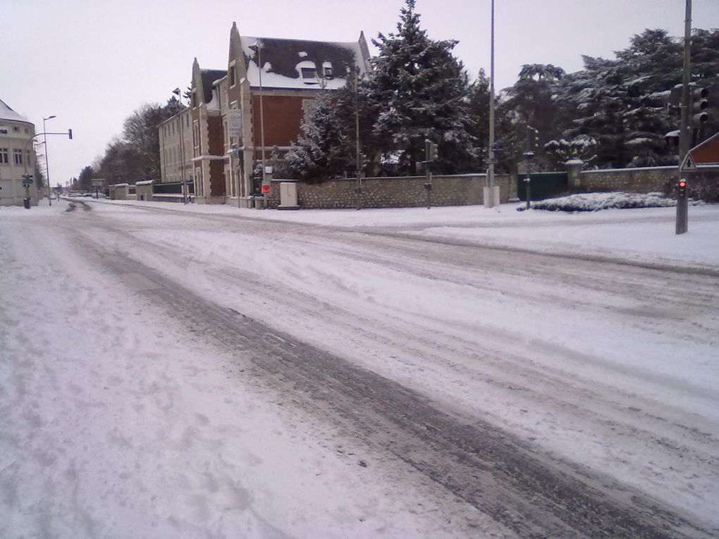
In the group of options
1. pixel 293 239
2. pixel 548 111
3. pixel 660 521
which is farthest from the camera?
pixel 548 111

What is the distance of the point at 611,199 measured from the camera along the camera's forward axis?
25.3 meters

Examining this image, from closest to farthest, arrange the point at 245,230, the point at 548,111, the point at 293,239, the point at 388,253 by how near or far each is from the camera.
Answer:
the point at 388,253, the point at 293,239, the point at 245,230, the point at 548,111

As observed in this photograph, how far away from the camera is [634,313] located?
7988mm

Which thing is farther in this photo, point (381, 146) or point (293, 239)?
point (381, 146)

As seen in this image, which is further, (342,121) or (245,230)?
(342,121)

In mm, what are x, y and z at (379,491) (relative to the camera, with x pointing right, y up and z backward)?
(124, -1366, -3592)

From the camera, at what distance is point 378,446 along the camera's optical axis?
4223mm

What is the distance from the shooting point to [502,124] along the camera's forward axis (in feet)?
151

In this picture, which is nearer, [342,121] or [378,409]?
[378,409]

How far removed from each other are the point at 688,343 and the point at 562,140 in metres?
37.9

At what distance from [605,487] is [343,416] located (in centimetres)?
201

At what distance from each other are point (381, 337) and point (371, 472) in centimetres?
327

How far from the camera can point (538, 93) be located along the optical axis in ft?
193

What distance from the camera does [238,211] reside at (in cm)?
3938

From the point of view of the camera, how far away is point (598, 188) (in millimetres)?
32062

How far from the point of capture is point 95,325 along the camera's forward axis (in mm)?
7512

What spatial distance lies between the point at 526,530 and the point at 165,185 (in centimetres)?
7521

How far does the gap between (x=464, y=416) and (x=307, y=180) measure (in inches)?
1326

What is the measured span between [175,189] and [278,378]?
67.8m

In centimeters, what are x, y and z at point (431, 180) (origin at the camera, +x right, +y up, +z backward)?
(412, 511, -3362)

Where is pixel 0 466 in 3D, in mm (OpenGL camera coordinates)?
(-2325, -1278, -3781)

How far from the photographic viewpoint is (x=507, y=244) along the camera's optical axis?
614 inches
